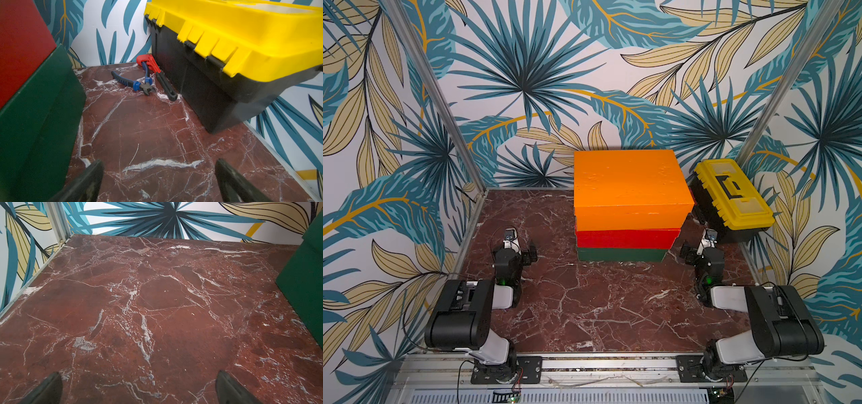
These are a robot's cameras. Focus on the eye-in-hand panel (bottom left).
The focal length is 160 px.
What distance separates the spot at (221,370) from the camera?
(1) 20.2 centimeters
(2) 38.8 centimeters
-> (1)
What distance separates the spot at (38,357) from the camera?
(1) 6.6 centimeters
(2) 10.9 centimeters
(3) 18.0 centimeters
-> (3)
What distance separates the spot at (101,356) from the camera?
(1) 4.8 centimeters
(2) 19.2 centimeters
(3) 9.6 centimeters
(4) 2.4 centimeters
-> (2)
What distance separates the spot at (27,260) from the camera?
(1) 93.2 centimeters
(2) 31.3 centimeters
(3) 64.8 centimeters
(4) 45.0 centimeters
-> (2)
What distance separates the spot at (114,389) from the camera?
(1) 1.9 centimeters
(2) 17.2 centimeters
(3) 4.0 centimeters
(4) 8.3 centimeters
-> (2)
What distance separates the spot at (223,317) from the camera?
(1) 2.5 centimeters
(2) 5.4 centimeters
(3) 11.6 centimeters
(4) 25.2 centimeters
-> (4)
